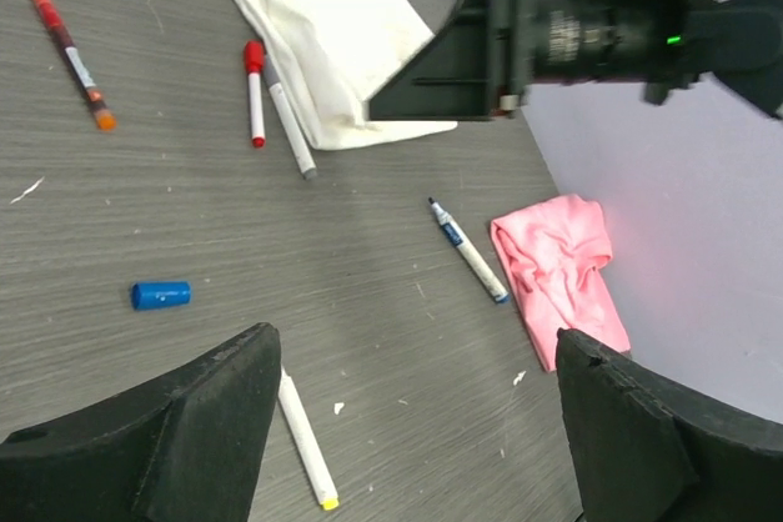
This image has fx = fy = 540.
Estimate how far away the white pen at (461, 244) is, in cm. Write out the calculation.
True size ~ 13.8 cm
Endpoints: (428, 199), (505, 302)
Size in the image = sqrt((505 - 428)**2 + (302 - 199)**2) = 129 px
Distance = focal length * true size / size in the image = 540 * 13.8 / 129 = 57.8 cm
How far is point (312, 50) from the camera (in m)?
0.50
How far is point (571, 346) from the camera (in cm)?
13.2
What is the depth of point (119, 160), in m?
0.36
